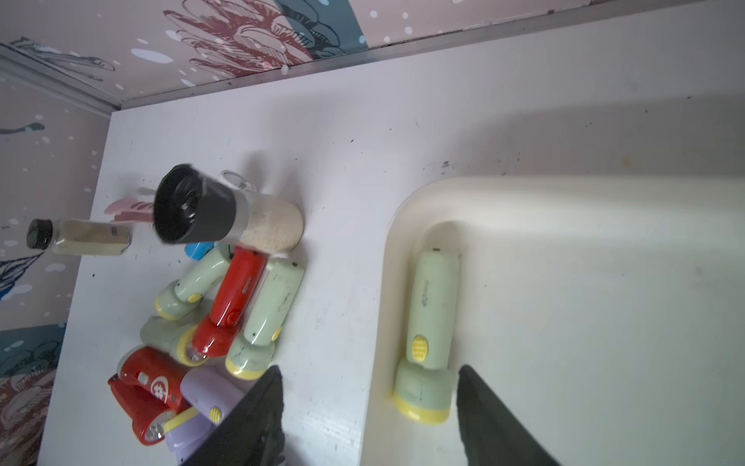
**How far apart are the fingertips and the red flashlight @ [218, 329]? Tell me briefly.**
About 28.1 centimeters straight-line.

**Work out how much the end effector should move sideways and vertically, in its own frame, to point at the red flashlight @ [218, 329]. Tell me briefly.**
You'd move 17.9 centimeters to the left and 14.4 centimeters down.

